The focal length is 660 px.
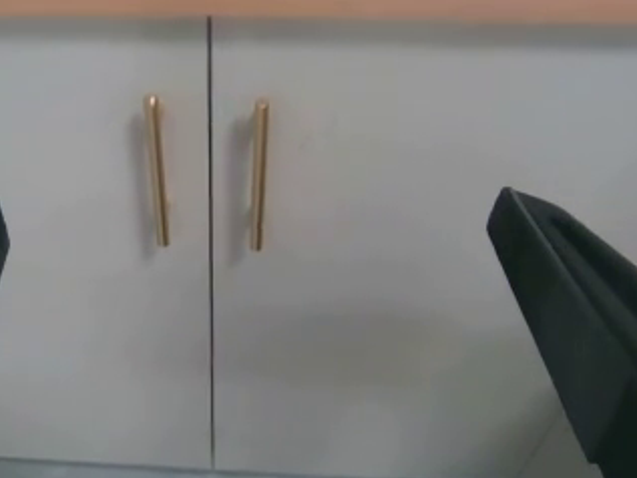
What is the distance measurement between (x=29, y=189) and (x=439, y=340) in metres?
0.41

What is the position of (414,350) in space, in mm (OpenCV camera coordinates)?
(91, 112, 684)

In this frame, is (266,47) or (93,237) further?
(93,237)

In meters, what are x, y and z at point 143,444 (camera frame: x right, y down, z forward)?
(-0.208, 0.245, 0.756)

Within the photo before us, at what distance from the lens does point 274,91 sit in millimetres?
452

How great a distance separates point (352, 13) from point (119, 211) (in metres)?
0.23

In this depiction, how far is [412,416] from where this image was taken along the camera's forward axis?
76.9 centimetres

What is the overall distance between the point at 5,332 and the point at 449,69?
0.46 metres

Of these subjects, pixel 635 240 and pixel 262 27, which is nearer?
pixel 262 27

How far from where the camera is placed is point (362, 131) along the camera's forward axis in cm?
48.5

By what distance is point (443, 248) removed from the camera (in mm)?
583

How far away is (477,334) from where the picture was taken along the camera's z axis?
2.210 feet

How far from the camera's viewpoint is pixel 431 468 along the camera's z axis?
0.86 m

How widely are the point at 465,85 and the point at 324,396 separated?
1.270ft

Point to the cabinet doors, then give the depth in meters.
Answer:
(197, 258), 0.556 meters

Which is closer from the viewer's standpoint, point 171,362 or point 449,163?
point 449,163

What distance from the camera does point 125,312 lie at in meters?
0.59

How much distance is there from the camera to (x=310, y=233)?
21.79 inches
